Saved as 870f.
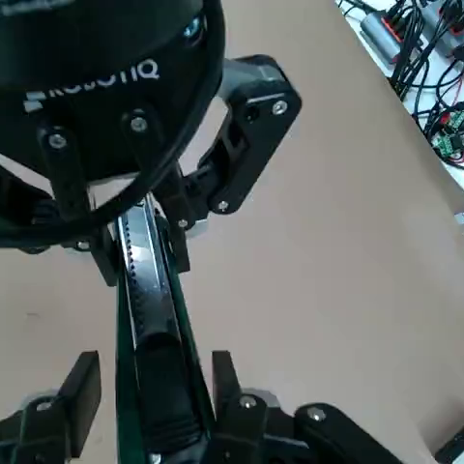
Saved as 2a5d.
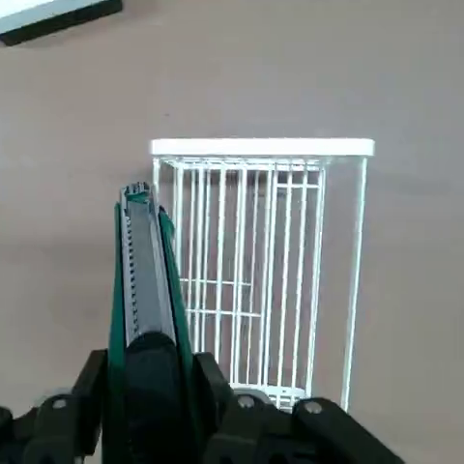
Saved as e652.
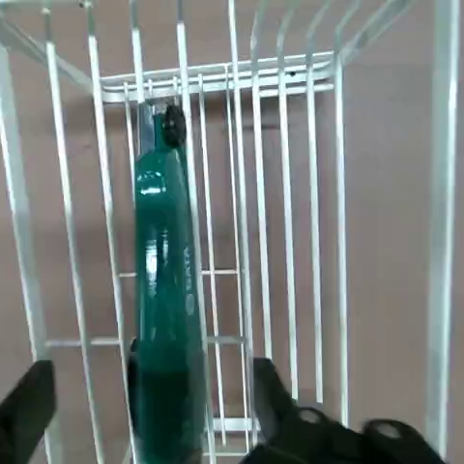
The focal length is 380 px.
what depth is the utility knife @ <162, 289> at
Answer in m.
~0.144m
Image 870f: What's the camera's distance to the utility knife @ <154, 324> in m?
~0.135m
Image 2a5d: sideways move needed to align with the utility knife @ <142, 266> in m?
0.006m to the left
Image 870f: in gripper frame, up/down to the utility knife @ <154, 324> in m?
0.024m up
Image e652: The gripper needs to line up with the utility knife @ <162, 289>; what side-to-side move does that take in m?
0.003m to the right
